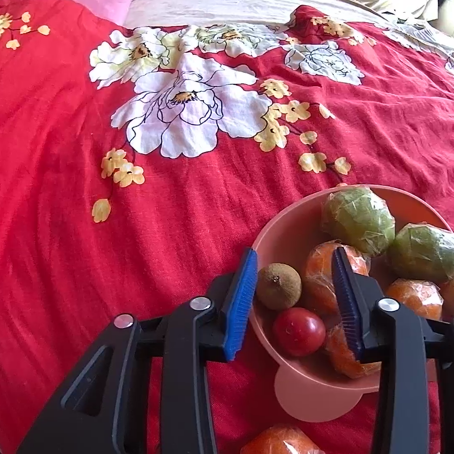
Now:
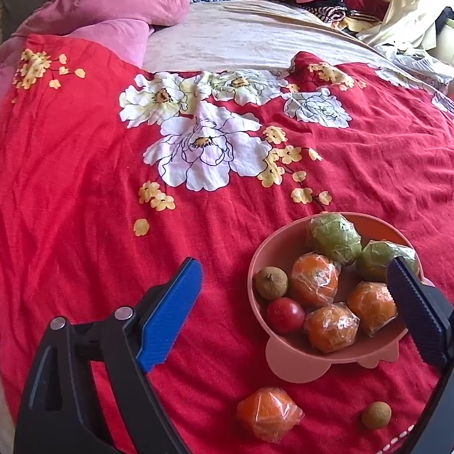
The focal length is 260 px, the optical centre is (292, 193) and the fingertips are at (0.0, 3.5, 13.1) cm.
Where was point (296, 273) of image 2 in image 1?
[313, 272]
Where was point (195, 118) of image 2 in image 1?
[176, 71]
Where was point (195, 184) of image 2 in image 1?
[172, 149]
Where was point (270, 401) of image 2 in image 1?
[284, 452]
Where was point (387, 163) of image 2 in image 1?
[410, 127]
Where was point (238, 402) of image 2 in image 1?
[240, 446]
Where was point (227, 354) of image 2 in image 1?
[221, 387]
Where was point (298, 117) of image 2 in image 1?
[303, 69]
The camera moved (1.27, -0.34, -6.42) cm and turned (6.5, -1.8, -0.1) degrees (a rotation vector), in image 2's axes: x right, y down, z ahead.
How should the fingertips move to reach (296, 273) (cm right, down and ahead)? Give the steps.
Same point in image 1: (313, 272)
Lens distortion: small
Corrected for the turn = (313, 272) rotated by (-6.5, 1.8, 0.1) degrees = (322, 306)
Parallax in y = 306 - 273 = 33 px
Pixels from centre = 306 - 193 = 113 px
Depth = (focal length × move down - pixels from centre × move ahead) / parallax = (260 × (-0.34) - 113 × (-6.42)) / 33 = (-88.4 - (-725.46)) / 33 = 637.06 / 33 = 19.3 cm
Right of the camera ≈ 0.3 cm
Down from the camera ≈ 6.1 cm
From the fingertips = (right, down, depth) - fingertips = (0.3, 6.1, 19.3) - (0.0, 3.5, 13.1) = (0.3, 2.6, 6.2) cm
Between the fingers? no
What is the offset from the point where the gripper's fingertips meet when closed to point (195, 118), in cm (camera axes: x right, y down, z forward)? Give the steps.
Same point in image 1: (176, 71)
Lens distortion: too large to triangulate
Depth ≈ 32.3 cm
Right of the camera ≈ -13.1 cm
Down from the camera ≈ -10.2 cm
From the fingertips = (right, down, depth) - fingertips = (-13.1, -10.2, 32.3) - (0.0, 3.5, 13.1) = (-13.1, -13.7, 19.2) cm
Between the fingers? no
